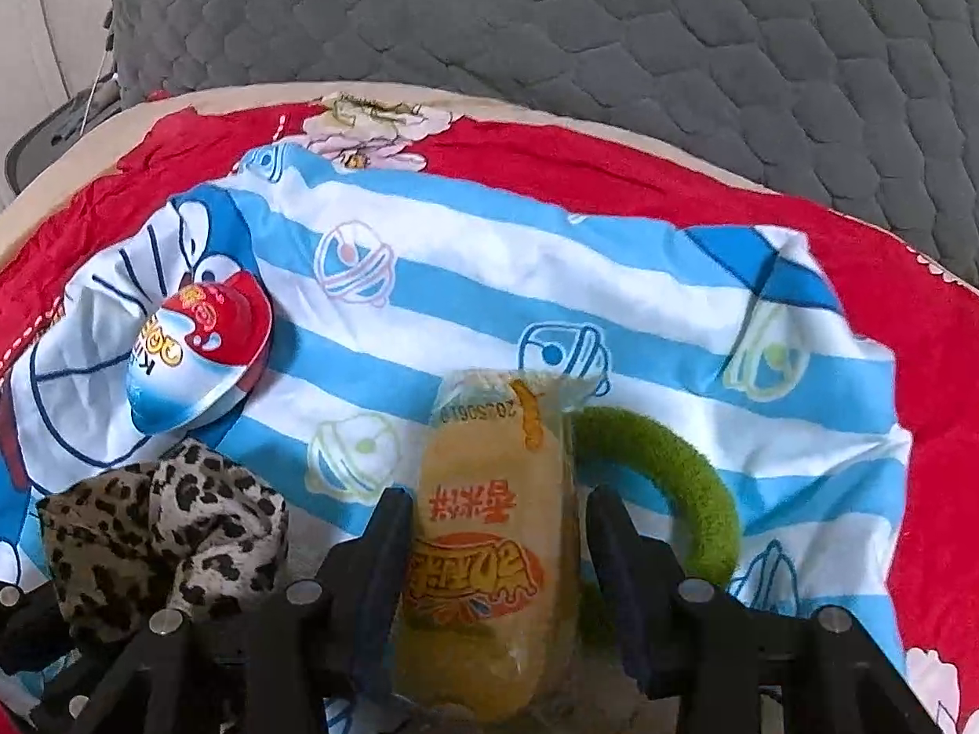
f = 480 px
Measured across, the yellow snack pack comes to 1.5 inches.
